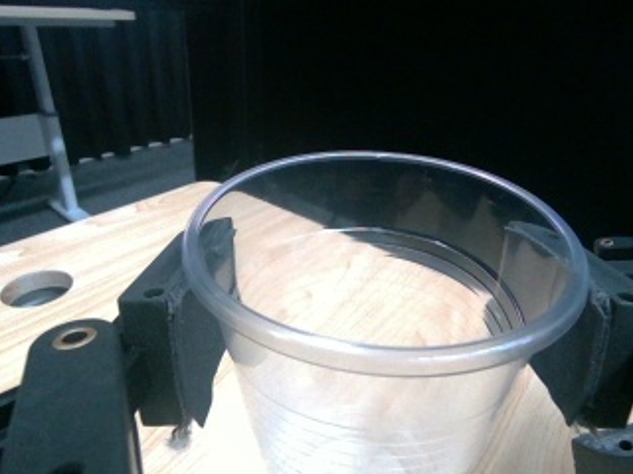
The distance from the camera to the spot at pixel column 224, row 117 is 4.6 ft.
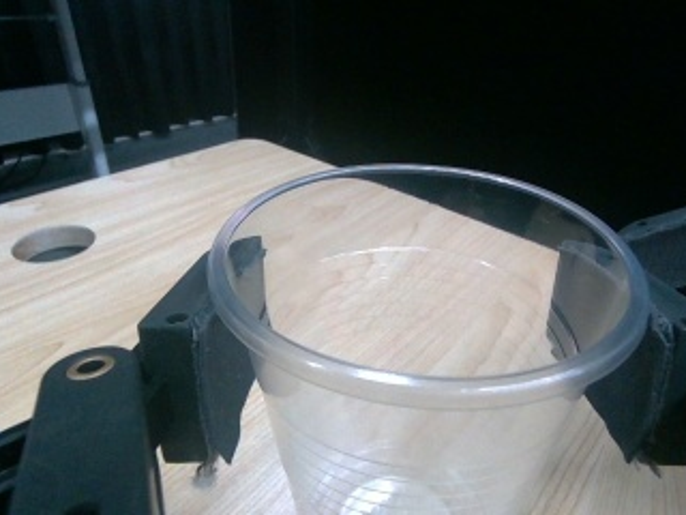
The distance from the camera to the spot at pixel column 384, row 114 is 3.7 ft.
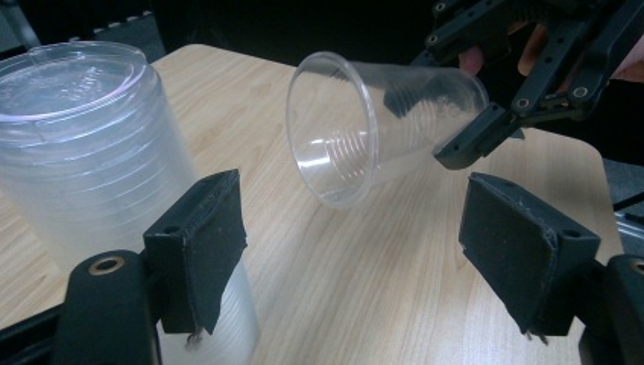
The distance from the camera to the spot at pixel column 480, row 221 is 0.3 ft.
